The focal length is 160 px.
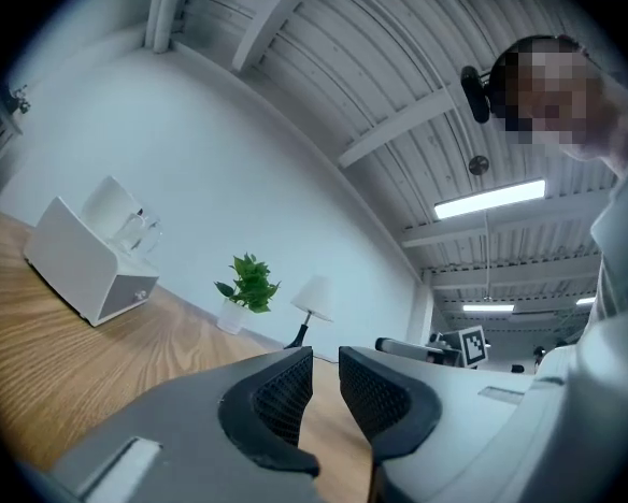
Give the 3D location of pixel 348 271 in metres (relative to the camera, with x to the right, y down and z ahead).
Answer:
(0.407, 0.231, 1.849)

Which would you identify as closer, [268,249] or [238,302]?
[238,302]

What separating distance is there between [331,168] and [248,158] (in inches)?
37.83

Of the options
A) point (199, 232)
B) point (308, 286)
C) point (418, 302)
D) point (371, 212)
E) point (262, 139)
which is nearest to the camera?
point (308, 286)

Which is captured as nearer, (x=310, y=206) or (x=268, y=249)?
(x=268, y=249)

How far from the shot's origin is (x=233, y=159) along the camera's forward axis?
125.4cm

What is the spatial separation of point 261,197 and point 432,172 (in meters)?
2.033

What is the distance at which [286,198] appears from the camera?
150.6 cm

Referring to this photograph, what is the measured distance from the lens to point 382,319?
2142mm

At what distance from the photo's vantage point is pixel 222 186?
1187 mm

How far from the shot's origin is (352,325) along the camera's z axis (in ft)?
5.876

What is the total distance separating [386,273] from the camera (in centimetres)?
229.3

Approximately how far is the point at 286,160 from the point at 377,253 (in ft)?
5.459

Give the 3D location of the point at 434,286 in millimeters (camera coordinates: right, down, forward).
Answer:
(2507, 702, 2835)

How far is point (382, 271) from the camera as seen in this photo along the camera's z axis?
2231 millimetres

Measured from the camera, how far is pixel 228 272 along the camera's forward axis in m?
1.151

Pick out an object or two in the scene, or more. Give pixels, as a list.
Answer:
- box (83, 268)
- white cup (109, 205)

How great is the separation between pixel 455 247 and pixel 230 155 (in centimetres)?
347.1
